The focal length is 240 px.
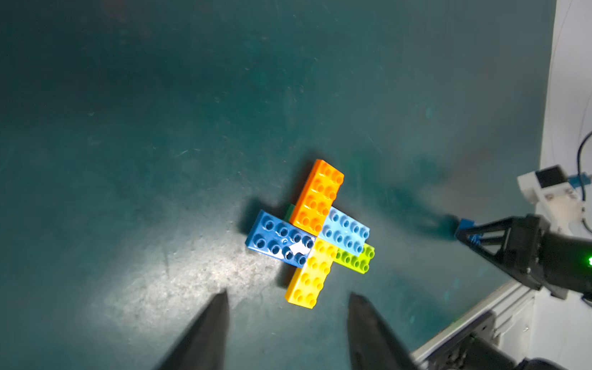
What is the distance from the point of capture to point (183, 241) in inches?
7.70

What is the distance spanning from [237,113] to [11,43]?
5.33 inches

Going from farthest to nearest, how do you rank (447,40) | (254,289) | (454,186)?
(454,186) > (447,40) > (254,289)

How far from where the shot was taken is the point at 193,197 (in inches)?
7.61

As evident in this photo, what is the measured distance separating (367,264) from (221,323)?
0.771ft

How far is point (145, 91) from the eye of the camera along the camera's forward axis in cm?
16.6

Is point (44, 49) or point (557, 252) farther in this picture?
point (557, 252)

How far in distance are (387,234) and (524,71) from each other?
41.4 cm

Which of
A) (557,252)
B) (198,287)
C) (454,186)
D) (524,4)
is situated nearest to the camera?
(198,287)

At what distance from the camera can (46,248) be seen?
6.09 inches

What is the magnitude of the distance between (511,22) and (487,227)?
0.33m

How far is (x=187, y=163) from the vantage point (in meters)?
0.19

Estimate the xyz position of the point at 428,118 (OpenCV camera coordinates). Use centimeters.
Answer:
(17.6, -8.5, 32.2)

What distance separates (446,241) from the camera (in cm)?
38.9

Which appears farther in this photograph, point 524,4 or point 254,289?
point 524,4

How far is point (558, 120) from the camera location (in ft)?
1.75

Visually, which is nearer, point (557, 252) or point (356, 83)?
point (356, 83)

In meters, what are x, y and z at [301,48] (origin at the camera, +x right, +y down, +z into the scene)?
(0.005, -0.119, 0.219)

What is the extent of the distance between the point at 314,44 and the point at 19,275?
0.27 metres

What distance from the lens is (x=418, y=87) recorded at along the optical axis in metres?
0.30

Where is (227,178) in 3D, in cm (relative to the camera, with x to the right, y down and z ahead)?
(-5.9, -0.6, 20.4)

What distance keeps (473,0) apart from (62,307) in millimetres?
555

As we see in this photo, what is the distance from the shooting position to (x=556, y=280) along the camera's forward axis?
27.8 centimetres
